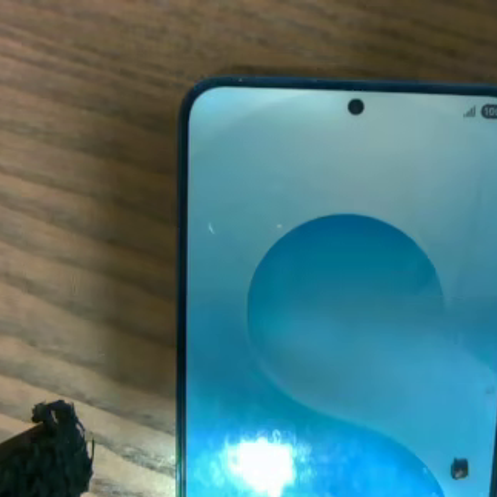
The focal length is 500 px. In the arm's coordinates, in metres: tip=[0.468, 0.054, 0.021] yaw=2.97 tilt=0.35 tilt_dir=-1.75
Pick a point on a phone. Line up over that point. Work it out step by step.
Phone: at (356, 179)
Going straight down, the gripper lands at: (316, 418)
Gap right in the image ≈ 0.007 m
Gap up in the image ≈ 0.053 m
Image right, in the arm's axes = (cos(yaw), sin(yaw)) = (cos(2.97), sin(2.97)) = (-0.985, 0.171)
Image up, in the arm's axes = (-sin(yaw), cos(yaw)) = (-0.171, -0.985)
Move = gap right × image right + gap up × image up = 0.007 × (-0.985, 0.171) + 0.053 × (-0.171, -0.985) = (-0.016, -0.051) m
New position = tip + move = (0.468, 0.054) + (-0.016, -0.051) = (0.452, 0.003) m
Distance to move = √((-0.016)² + (-0.051)²) = 0.053 m
Lined up already (within 0.02 m)? 0.053 ≥ 0.02, so no
